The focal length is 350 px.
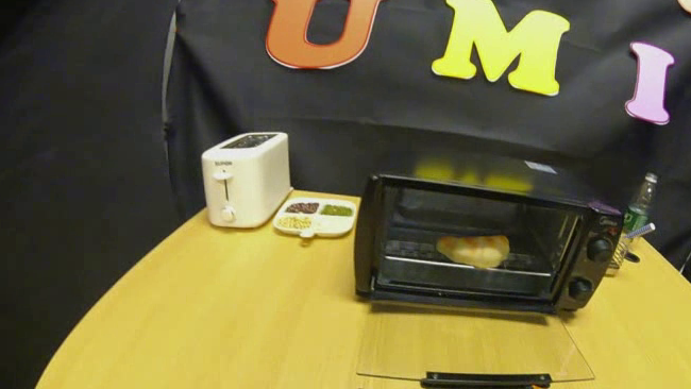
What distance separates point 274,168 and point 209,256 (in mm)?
227

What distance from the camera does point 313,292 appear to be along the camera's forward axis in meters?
0.435

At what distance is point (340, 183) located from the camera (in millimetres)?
842

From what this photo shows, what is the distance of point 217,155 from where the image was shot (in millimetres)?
558

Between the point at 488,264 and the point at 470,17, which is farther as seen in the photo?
the point at 470,17

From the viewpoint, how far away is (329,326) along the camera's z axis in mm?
371

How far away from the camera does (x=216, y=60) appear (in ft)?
2.542

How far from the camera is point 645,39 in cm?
58.0

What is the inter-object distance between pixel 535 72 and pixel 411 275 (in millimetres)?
660

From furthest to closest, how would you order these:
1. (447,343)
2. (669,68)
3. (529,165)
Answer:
(669,68)
(529,165)
(447,343)

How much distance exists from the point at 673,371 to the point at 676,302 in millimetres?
208

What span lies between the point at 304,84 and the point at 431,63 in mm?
297

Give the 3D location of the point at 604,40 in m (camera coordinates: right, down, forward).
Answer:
(0.607, -0.513, 0.623)

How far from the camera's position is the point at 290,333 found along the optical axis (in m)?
0.360

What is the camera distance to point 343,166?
0.827 m

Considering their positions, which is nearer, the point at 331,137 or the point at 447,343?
the point at 447,343

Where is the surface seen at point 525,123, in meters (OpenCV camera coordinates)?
(0.414, -0.211, 0.722)

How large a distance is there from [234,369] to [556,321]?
40.0 cm

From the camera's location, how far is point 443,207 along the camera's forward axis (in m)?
0.372

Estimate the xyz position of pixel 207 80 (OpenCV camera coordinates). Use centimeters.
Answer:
(-38.0, -34.2, 79.4)

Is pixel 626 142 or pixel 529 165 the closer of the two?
pixel 529 165

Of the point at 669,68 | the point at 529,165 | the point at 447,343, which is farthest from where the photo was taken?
the point at 669,68

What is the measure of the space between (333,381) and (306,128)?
0.652m
